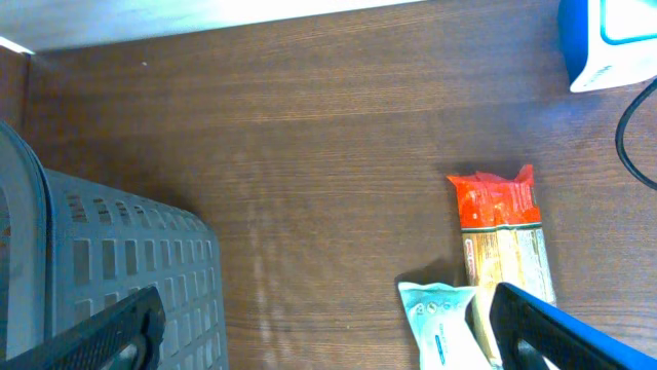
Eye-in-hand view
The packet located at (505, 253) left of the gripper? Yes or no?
No
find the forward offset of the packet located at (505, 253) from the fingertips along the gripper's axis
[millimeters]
210
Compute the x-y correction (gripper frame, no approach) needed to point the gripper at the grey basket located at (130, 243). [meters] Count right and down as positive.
-0.157, 0.083
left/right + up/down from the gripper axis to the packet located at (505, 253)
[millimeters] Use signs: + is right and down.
184, 143
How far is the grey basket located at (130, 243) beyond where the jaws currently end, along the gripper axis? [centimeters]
14.4
